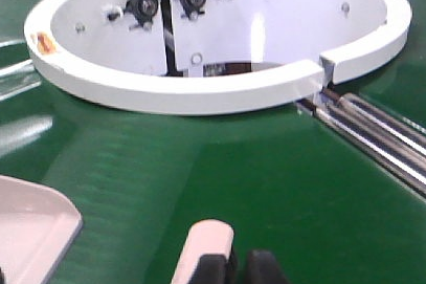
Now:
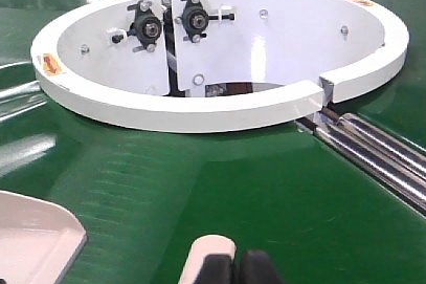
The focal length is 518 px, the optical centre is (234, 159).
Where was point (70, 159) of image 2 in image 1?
[66, 142]
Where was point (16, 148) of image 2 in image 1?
[10, 130]
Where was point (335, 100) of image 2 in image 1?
[335, 80]
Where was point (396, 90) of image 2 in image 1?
[397, 70]
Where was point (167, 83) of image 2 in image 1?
[165, 62]
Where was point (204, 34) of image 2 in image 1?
[202, 11]
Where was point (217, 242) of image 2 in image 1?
[215, 228]
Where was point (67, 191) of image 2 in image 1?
[62, 174]
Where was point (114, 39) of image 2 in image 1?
[110, 16]
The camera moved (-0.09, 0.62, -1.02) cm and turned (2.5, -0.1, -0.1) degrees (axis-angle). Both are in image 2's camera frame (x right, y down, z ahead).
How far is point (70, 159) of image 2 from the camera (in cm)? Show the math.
Same point in image 1: (66, 142)
Lens distortion: small
With the camera's turn undone = (66, 142) rotated by (-2.5, 0.1, 0.1) degrees = (67, 164)
Parallax in y = 164 - 159 = 5 px, too small to triangulate
Estimated depth: about 63.4 cm
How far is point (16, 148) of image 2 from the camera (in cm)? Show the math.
Same point in image 1: (10, 130)
Lens distortion: small
With the camera's turn undone = (10, 130) rotated by (-2.5, 0.1, 0.1) degrees = (11, 152)
Parallax in x = 11 - 16 = -5 px, too small to triangulate
Estimated depth: about 65.8 cm
